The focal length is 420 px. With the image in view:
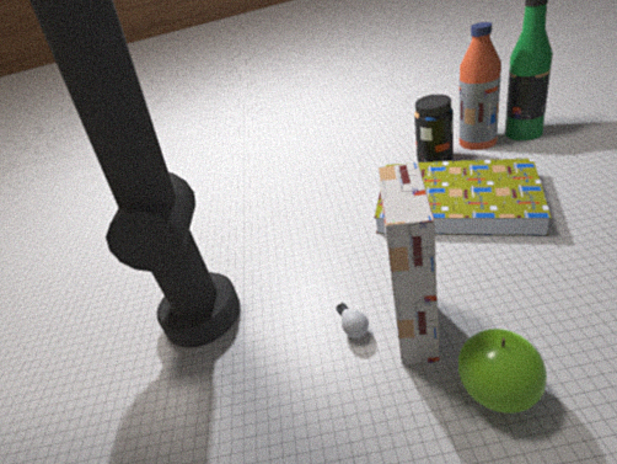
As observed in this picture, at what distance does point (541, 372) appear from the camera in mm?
362

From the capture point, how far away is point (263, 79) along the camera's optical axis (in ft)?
4.38

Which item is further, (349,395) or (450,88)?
(450,88)

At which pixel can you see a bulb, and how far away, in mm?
(353,321), 467 mm

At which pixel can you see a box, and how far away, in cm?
(411, 261), 35.8 cm

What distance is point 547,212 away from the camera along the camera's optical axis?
542 millimetres

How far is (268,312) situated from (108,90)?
0.32m

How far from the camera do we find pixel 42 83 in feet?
6.79

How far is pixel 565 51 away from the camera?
1.01 m

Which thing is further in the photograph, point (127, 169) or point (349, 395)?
point (349, 395)

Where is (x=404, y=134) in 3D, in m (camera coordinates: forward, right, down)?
(0.843, 0.192, -0.195)

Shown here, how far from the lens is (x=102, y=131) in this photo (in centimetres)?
36.1

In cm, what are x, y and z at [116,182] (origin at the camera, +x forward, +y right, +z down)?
(39.6, -18.7, -4.7)

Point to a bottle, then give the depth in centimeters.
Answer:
(479, 91), 67.9 centimeters

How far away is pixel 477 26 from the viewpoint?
642 millimetres

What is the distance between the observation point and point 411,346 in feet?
1.40

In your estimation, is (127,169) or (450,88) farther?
(450,88)

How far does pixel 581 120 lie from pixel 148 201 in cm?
74.8

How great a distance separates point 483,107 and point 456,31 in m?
0.78

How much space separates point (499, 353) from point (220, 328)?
1.001 ft

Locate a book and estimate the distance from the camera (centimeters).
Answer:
(482,197), 59.1 centimeters
